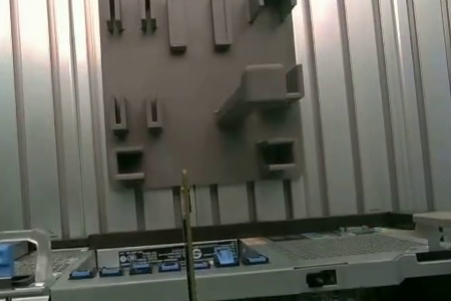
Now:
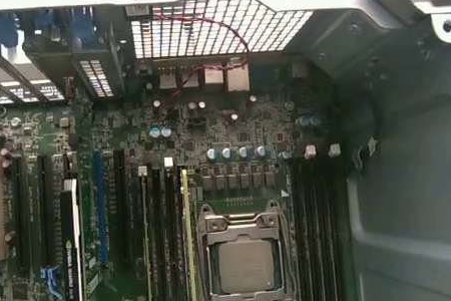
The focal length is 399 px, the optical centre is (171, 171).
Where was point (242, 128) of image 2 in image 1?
hidden
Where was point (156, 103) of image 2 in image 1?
hidden
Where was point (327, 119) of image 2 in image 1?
hidden
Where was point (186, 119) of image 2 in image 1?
hidden
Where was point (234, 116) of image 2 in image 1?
hidden
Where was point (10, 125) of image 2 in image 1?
hidden
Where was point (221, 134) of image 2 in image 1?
hidden
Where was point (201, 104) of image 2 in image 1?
hidden
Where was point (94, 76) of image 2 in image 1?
hidden
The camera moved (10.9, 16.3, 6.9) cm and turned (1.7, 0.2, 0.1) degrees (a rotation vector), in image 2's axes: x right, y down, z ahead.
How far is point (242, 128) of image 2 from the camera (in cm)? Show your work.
Match in image 1: hidden, so can't triangulate
Depth ≈ 33.4 cm
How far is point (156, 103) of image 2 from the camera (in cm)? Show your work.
Match in image 1: hidden, so can't triangulate
Depth ≈ 32.1 cm
